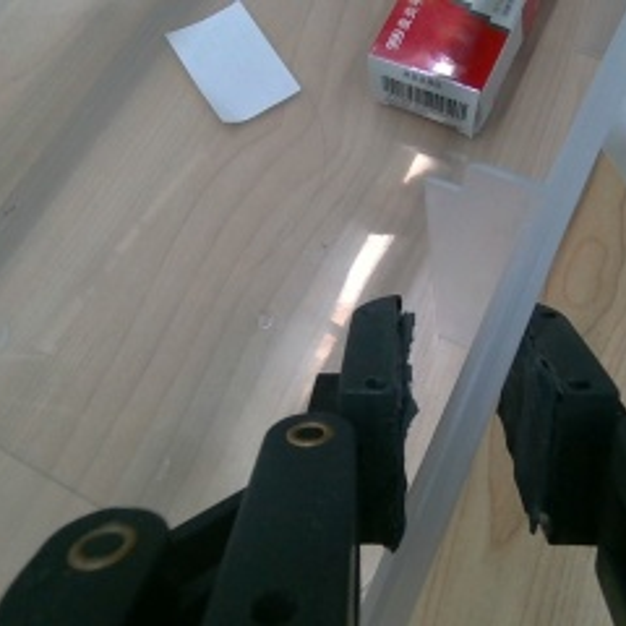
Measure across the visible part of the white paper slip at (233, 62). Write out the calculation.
True span ≈ 3.2 cm
Edges: (197, 87), (266, 41)
Span in the image = √((266 − 197)² + (87 − 41)²) = 83 px
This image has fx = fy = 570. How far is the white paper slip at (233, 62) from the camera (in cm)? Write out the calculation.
Distance from the camera = focal length × true span / span in the image = 570 × 3.2 / 83 = 22.0 cm
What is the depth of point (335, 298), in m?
0.184
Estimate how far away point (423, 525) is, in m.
0.081
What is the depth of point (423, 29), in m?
0.189
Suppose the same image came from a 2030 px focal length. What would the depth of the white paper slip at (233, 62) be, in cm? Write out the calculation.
Distance from the camera = focal length × true span / span in the image = 2030 × 3.2 / 83 = 78.3 cm
